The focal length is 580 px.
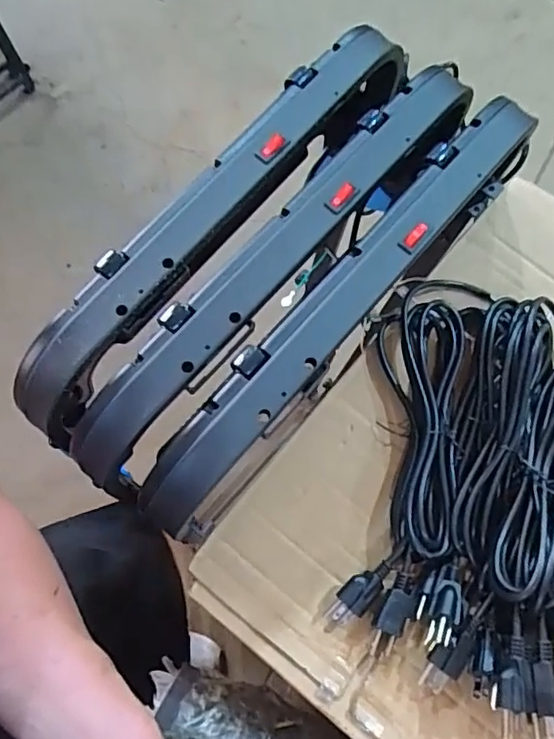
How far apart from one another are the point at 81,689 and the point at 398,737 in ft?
0.814

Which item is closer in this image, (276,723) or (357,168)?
(357,168)

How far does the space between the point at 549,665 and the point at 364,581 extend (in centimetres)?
14.7

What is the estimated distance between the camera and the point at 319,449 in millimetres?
535

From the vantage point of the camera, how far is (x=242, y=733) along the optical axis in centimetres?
49.4

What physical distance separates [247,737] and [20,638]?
0.770ft

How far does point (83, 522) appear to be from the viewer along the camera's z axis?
0.826 meters

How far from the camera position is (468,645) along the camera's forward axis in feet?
1.475

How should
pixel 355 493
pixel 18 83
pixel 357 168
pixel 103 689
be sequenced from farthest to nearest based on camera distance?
pixel 18 83, pixel 355 493, pixel 357 168, pixel 103 689

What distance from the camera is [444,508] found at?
493mm

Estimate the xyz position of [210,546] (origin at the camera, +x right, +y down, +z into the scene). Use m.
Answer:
(-0.057, 0.155, 0.498)

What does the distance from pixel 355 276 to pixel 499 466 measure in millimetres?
210

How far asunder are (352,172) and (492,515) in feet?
1.003

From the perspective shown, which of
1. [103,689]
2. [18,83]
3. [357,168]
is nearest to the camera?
[103,689]

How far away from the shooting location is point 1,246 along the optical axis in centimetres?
180.2

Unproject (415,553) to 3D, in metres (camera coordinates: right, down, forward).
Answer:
(0.122, 0.162, 0.501)

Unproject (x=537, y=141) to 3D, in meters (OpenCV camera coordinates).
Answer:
(0.728, -0.632, 1.647)

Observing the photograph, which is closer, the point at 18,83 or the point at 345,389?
the point at 345,389

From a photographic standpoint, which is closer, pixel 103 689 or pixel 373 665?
pixel 103 689

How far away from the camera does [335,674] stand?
46.3 centimetres

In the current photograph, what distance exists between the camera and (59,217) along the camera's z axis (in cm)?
184.2

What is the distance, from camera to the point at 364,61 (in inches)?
20.22

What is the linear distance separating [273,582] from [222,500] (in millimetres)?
91
